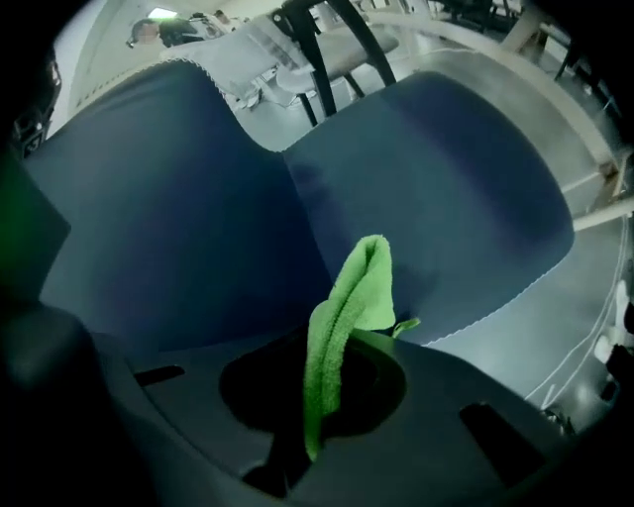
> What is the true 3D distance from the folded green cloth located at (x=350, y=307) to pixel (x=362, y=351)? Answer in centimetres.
2.7
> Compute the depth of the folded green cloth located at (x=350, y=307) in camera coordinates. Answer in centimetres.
8.7
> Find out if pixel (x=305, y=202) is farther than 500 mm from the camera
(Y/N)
N
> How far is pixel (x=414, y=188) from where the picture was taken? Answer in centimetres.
15.2
